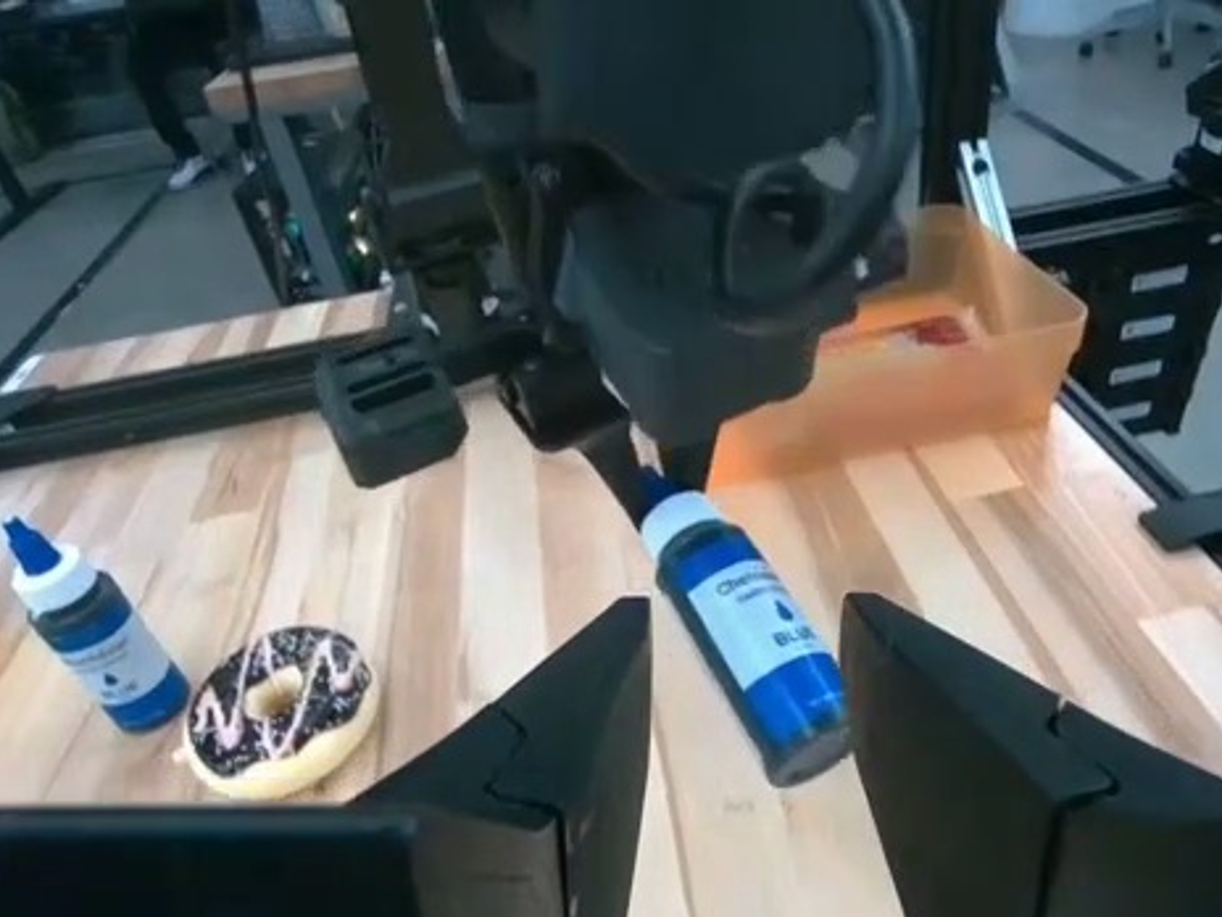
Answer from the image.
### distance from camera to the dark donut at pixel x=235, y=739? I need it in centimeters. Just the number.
35.4

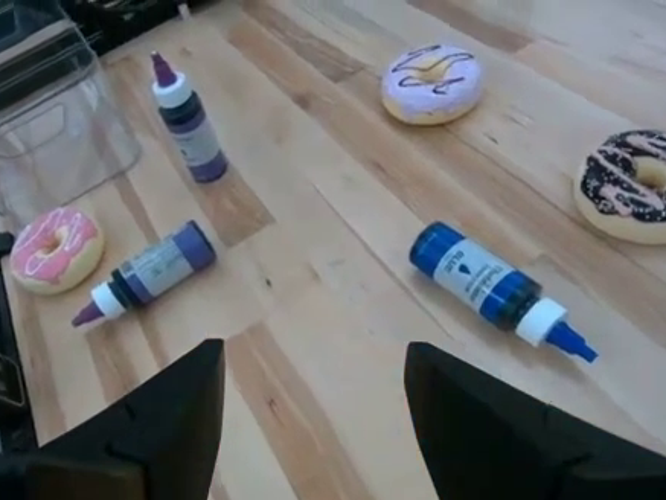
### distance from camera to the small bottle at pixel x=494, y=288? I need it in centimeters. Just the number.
28.9

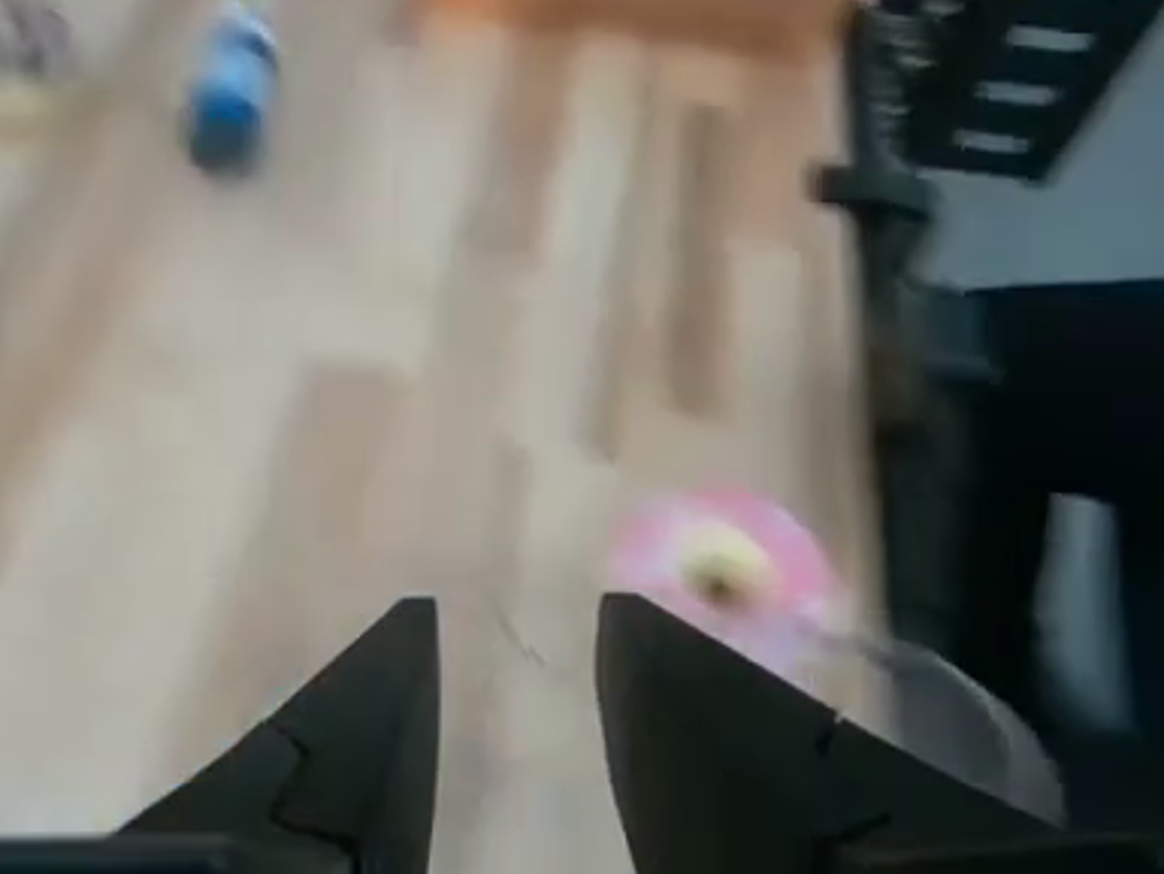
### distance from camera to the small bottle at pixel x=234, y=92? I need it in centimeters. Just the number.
46.0

